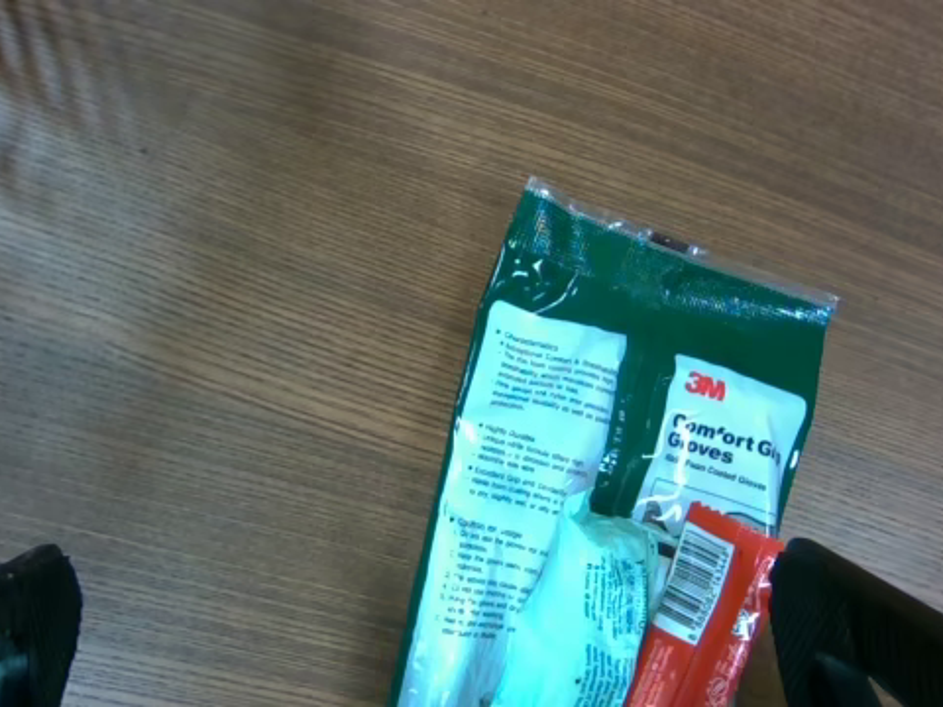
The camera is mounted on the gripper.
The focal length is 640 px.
Question: Suppose you tipped the photo onto its side so its top edge faced right. Which of the red tube-like pack or the green packet near [641, 385] would sit nearer the right edge?
Answer: the green packet

Question: If the gripper's lateral error is its position minus the green packet near [641, 385]'s, with leftward positive in the camera view, is that error positive or negative?
Answer: positive

Question: With scissors working down from the picture's top, which of the red tube-like pack or the green packet near [641, 385] do they reach first?
Answer: the green packet

Question: Which side of the image, left or right, is farther from the red tube-like pack?
Answer: left

Question: Would a gripper nudging the red tube-like pack straight to the image's vertical midline push it left or right?
Answer: left

